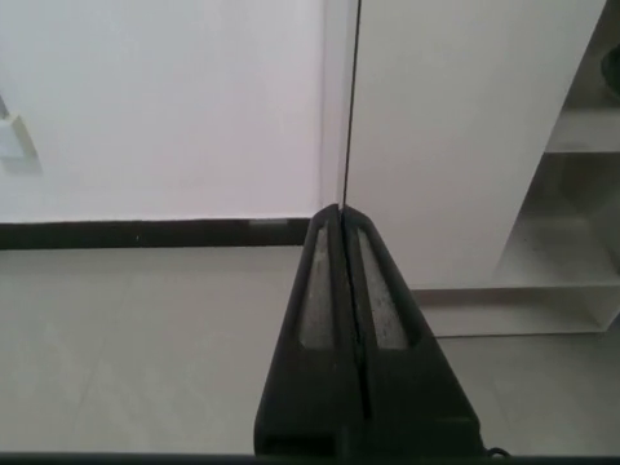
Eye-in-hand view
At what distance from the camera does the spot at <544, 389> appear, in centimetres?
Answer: 59.7
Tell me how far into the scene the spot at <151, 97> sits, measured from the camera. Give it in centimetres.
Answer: 60.1
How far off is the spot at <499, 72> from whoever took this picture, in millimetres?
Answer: 384
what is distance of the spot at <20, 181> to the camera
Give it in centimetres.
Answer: 66.2
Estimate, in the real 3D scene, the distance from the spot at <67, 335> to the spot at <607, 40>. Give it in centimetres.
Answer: 88.3
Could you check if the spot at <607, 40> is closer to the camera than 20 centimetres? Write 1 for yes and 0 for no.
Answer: 0
